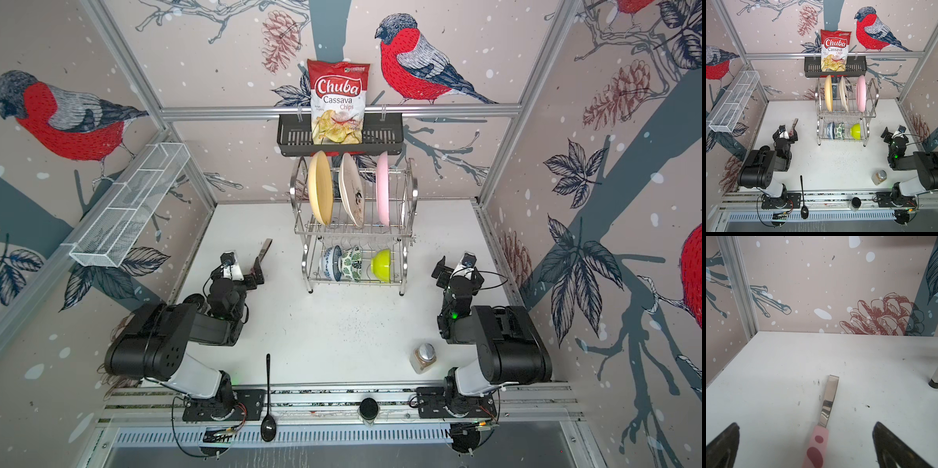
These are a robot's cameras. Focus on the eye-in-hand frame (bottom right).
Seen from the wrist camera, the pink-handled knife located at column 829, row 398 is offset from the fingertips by 4.6 cm right.
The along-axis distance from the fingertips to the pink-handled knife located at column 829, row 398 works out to 11.5 cm.
